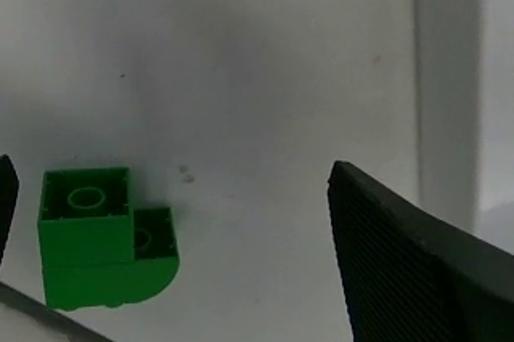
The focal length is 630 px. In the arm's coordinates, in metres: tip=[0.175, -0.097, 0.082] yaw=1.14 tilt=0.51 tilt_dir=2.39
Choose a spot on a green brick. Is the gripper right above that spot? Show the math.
Green brick: pixel (103, 236)
Spot straight below the gripper: (142, 61)
Gap right in the picture: about -0.017 m
Gap up in the picture: about -0.052 m
Picture right, in the arm's axes = (cos(yaw), sin(yaw)) = (cos(1.14), sin(1.14)) = (0.418, 0.909)
Picture up, in the arm's axes = (-sin(yaw), cos(yaw)) = (-0.909, 0.418)
Move = gap right * picture right + gap up * picture up = -0.017 * (0.418, 0.909) + (-0.052) * (-0.909, 0.418) = (0.040, -0.037) m
New position = tip + move = (0.175, -0.097) + (0.040, -0.037) = (0.215, -0.134) m
Distance to move = sqrt(0.040^2 + (-0.037)^2) = 0.054 m
Lined up (within 0.02 m)? 0.054 >= 0.02, so no
